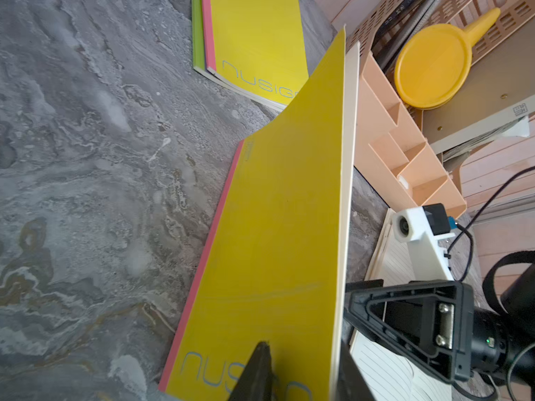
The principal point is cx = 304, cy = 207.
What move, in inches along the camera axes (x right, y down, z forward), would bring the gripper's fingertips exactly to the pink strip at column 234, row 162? (-2.6, -4.0, 5.8)
